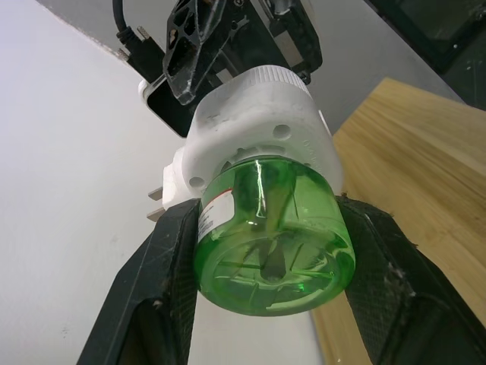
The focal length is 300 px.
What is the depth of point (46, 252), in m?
0.231
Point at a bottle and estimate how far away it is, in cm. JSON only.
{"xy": [272, 227], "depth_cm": 6.9}
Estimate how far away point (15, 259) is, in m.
0.213
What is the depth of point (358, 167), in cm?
45.0
